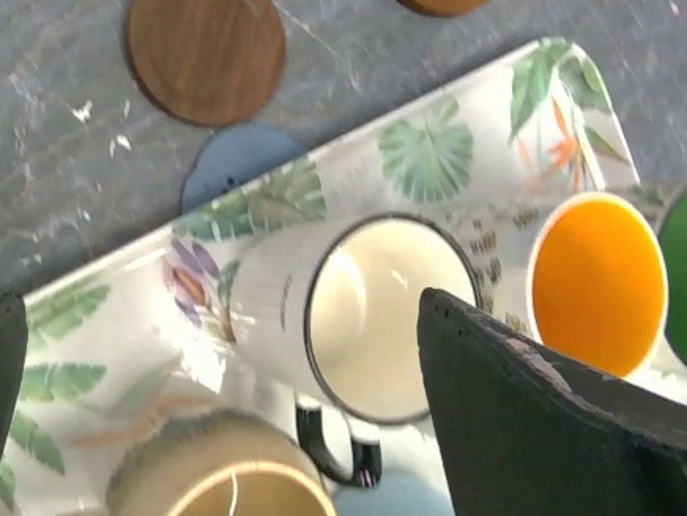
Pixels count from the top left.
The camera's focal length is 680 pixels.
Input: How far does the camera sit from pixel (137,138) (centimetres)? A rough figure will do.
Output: 34 cm.
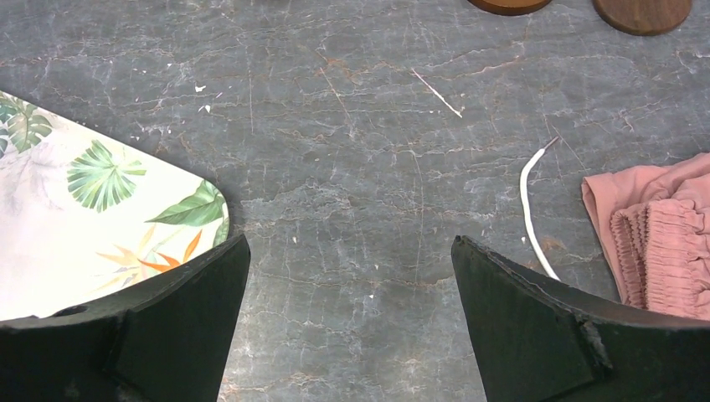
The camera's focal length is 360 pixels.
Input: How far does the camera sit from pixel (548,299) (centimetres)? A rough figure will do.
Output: 8 cm.
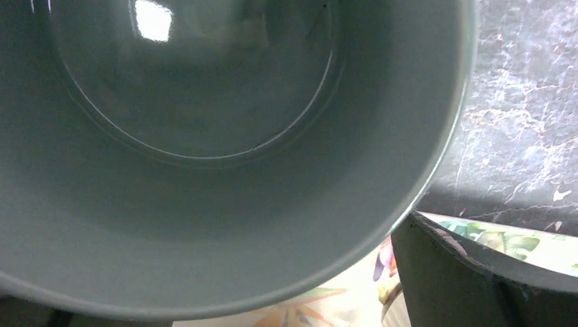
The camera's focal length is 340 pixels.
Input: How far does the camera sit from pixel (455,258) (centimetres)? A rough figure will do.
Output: 9 cm.
